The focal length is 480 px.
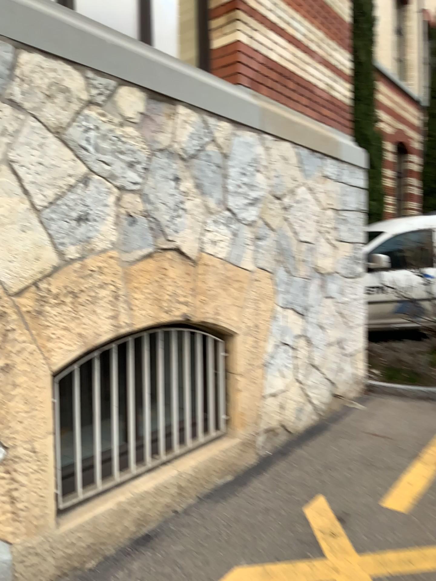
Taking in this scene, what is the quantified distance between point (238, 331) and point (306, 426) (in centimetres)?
119

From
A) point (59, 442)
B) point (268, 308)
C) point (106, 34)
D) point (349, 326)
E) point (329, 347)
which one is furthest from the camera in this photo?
point (349, 326)

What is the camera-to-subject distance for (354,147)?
430 cm

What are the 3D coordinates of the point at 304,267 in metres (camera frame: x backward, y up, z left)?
(-3.63, 0.12, -0.66)

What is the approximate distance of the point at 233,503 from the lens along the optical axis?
107 inches

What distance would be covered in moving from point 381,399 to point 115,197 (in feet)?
11.1

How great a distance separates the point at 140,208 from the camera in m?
2.36

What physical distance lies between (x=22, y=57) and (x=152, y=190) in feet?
2.65

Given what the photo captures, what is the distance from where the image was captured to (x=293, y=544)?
2322mm

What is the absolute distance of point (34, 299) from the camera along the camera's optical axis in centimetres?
193

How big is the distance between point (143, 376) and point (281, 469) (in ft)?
3.96

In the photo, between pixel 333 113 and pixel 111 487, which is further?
pixel 333 113

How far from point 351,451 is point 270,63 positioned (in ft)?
9.23

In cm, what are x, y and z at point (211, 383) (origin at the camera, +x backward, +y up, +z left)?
(-312, -65, 4)

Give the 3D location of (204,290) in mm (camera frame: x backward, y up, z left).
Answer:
(-2725, -36, 72)

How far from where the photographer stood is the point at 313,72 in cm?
386

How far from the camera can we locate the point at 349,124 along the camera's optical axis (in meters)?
4.45

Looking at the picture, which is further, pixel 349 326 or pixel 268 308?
pixel 349 326

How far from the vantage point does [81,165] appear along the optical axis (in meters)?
2.09

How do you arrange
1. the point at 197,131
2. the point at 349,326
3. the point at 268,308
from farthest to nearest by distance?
the point at 349,326 > the point at 268,308 > the point at 197,131

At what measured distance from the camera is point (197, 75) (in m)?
2.74

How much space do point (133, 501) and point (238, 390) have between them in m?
1.00

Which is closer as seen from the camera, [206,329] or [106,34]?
[106,34]
